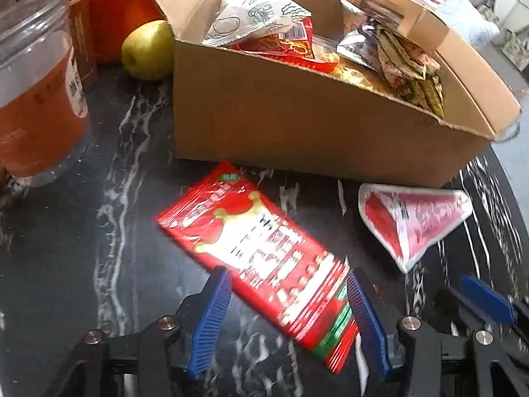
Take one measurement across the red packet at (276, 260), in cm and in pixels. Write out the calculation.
True span: about 5.3 cm
Edges: (243, 299), (303, 230)
Apparent span = sqrt((303 - 243)^2 + (299 - 230)^2) = 91 px
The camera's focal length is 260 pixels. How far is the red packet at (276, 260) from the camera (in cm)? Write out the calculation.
Depth = focal length * true span / apparent span = 260 * 5.3 / 91 = 15.1 cm
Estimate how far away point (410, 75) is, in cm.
18.7
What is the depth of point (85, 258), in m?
0.117
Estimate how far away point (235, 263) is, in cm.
13.7
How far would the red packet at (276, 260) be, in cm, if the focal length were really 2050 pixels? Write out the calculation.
Depth = focal length * true span / apparent span = 2050 * 5.3 / 91 = 119.4 cm
